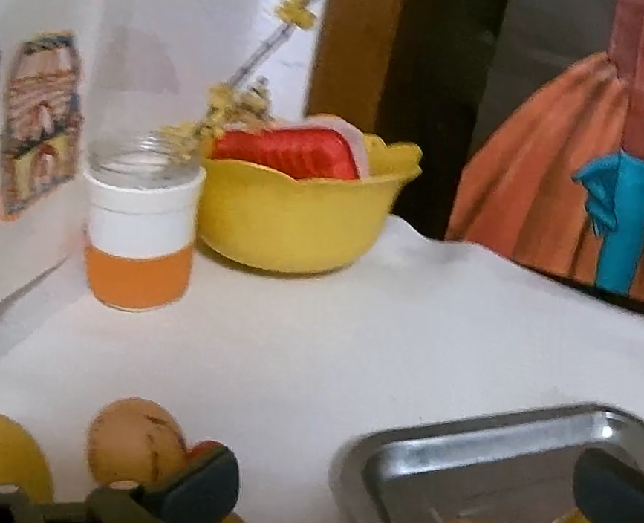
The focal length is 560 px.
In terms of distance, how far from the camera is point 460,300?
46.1 cm

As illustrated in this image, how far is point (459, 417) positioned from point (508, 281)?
0.23 m

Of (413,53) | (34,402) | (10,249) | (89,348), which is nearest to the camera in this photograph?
(34,402)

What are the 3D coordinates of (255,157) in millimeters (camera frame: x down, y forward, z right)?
(-85, 444, -56)

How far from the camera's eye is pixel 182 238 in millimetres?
365

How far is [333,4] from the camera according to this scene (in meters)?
0.53

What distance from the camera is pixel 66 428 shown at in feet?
0.85

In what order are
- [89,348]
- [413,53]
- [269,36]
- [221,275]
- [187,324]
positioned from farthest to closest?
[413,53] → [269,36] → [221,275] → [187,324] → [89,348]

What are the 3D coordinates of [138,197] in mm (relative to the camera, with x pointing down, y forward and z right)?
(-41, 329, -115)

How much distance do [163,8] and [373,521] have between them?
379mm

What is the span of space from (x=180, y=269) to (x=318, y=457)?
0.17 metres

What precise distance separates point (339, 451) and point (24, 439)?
6.32 inches

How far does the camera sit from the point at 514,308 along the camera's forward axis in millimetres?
462

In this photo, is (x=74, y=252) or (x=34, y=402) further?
(x=74, y=252)

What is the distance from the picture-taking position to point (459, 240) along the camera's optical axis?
81.4cm

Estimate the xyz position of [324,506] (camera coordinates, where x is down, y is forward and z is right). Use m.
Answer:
(0.115, 0.242, -0.001)

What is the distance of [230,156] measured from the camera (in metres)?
0.46

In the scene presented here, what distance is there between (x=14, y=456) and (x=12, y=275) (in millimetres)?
154

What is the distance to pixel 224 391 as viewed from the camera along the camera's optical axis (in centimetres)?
31.0

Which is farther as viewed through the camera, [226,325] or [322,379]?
[226,325]

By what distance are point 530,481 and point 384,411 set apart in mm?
95

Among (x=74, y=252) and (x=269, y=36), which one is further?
(x=269, y=36)

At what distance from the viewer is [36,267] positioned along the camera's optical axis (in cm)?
32.5
